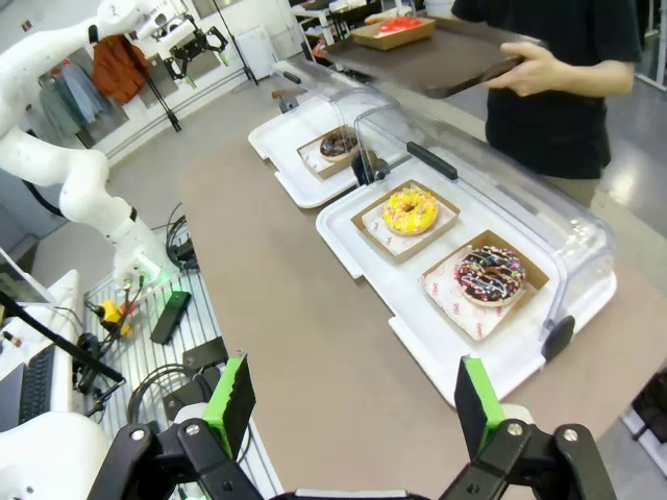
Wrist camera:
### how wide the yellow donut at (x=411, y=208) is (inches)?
3.7

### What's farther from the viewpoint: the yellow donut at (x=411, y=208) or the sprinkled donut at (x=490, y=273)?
yellow donut

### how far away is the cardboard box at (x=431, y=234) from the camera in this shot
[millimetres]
591

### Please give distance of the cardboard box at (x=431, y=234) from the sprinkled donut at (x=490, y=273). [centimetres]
13.1

